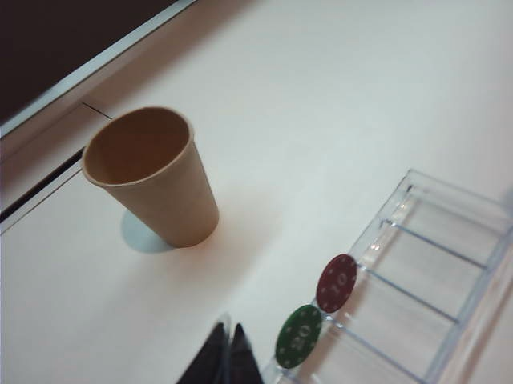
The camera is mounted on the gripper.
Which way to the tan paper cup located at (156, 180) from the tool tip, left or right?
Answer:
left
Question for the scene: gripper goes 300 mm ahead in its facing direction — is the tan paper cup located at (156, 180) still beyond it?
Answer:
no
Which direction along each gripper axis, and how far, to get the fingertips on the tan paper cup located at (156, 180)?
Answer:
56 mm to the left, 20 mm down, 130 mm forward
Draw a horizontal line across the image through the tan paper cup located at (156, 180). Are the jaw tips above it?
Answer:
no
